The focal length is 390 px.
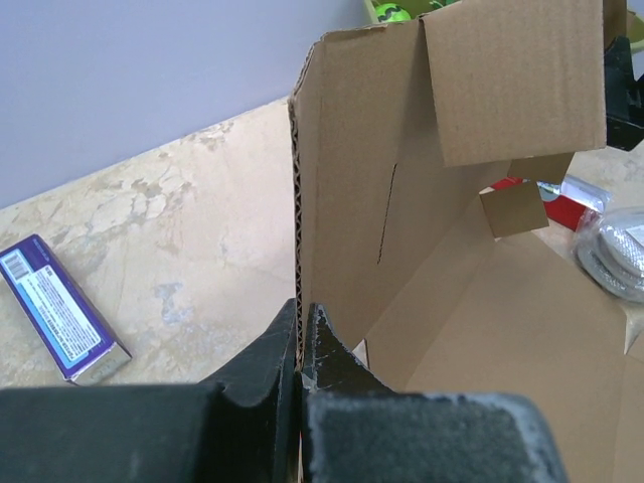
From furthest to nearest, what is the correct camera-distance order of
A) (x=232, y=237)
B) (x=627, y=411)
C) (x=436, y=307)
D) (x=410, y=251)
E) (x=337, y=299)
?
(x=232, y=237), (x=627, y=411), (x=436, y=307), (x=410, y=251), (x=337, y=299)

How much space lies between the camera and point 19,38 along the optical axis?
1.392ft

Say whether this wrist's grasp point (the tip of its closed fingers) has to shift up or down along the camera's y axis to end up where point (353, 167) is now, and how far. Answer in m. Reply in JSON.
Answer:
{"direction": "up", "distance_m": 0.053}

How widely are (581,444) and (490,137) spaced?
1.174 feet

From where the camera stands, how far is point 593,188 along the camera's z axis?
1.673 ft

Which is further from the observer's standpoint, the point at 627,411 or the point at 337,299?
the point at 627,411

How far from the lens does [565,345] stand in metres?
0.418

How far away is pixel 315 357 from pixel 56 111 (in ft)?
1.830

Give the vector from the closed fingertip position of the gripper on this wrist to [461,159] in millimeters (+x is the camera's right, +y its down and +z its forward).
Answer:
(62, -59, 9)

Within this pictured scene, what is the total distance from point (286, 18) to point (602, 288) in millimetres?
581

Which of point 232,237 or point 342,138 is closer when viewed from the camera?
point 342,138

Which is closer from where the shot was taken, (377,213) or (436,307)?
(377,213)

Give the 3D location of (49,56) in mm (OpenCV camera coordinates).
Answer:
(-323, -218, 450)

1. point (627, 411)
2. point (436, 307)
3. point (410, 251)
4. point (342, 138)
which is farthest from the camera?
point (627, 411)

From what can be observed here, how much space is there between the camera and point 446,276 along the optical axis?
361 mm

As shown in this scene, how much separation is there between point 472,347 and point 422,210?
0.681ft

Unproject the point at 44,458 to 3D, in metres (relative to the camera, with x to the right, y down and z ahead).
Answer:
(-0.022, 0.016, 0.030)

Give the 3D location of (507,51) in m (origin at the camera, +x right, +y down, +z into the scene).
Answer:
(0.063, -0.067, 0.136)

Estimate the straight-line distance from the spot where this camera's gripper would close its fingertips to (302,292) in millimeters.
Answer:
22

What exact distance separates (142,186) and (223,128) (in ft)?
0.537

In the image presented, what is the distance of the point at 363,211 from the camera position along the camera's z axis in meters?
0.166

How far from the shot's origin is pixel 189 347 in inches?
16.06

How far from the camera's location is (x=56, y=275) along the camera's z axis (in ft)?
1.340

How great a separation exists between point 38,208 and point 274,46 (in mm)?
414

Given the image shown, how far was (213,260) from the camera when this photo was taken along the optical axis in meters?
0.476

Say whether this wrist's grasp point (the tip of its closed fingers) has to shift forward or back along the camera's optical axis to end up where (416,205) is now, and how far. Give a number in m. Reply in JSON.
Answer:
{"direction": "forward", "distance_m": 0.077}

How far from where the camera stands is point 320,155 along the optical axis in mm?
123
